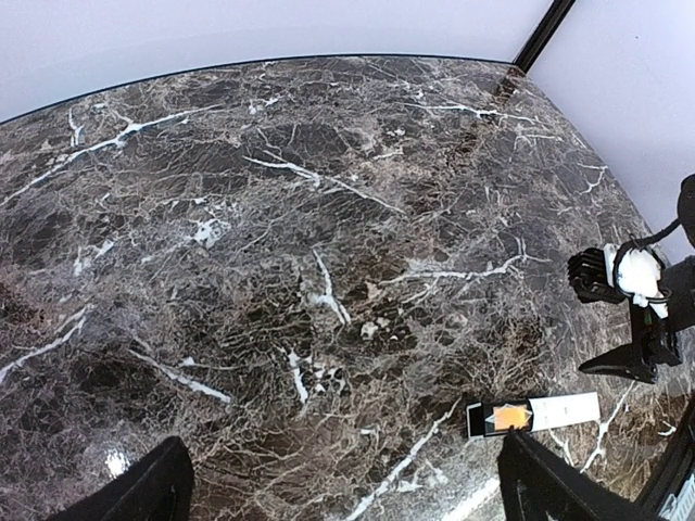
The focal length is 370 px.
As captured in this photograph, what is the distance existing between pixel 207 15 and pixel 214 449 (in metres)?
0.463

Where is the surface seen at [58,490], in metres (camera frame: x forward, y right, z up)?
(0.178, -0.200, -0.163)

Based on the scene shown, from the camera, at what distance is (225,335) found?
26.9 cm

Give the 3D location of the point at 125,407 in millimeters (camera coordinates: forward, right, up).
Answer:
(224, -153, -104)

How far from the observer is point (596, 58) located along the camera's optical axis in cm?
56.8

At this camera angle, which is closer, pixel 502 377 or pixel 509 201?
pixel 502 377

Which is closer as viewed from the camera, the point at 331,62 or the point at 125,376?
the point at 125,376

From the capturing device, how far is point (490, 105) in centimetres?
53.6

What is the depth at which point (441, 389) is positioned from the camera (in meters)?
0.291

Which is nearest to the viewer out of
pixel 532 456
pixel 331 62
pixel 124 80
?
pixel 532 456

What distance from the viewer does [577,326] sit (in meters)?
0.361

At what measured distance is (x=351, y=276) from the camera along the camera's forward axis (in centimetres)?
32.1

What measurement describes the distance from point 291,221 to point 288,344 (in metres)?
0.113

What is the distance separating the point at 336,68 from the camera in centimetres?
47.2

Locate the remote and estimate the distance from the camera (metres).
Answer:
[538,415], 0.290 metres

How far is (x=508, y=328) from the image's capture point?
13.23 inches

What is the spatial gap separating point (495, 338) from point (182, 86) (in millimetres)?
442

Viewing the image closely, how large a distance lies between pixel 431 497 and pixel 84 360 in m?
0.285
